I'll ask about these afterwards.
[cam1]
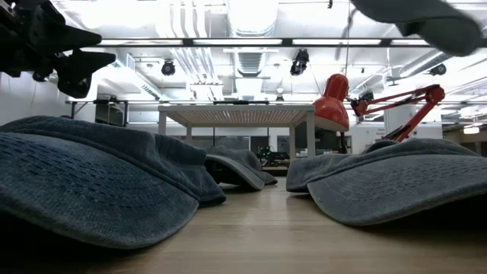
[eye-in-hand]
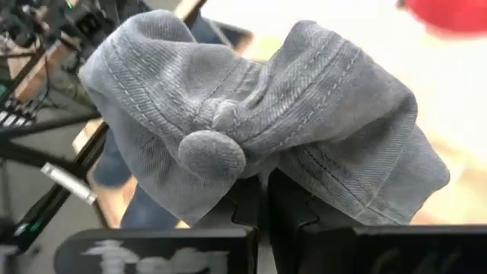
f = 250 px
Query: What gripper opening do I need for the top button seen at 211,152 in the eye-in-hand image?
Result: 23 mm
